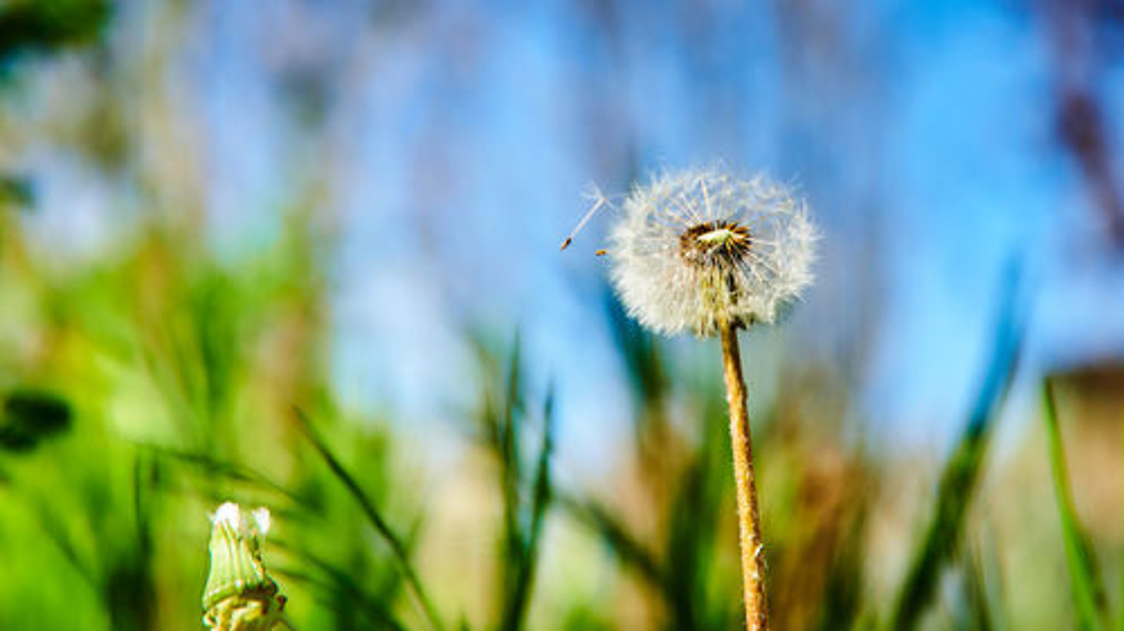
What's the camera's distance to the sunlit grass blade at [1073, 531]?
About 0.235 meters.
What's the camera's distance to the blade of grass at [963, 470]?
About 0.277 meters.
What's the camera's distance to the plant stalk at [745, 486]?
About 0.204 meters.
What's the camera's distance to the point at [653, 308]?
About 0.257 meters.
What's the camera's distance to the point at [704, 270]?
About 0.245 meters.
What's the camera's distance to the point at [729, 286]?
About 0.244 meters.
